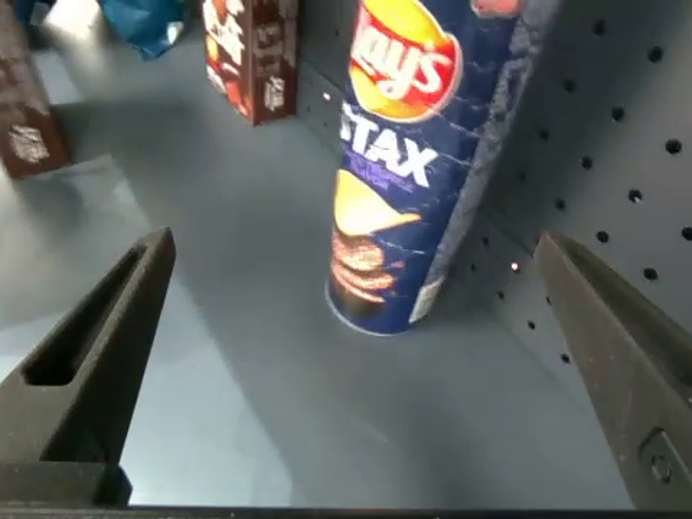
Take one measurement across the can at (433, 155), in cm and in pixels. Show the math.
Actual size ≈ 6.6 cm
Edges: (342, 119), (488, 177)
Size in the image = √((488 - 342)² + (177 - 119)²) = 157 px
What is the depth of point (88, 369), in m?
0.079
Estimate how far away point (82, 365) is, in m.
0.080
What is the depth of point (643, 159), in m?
0.197
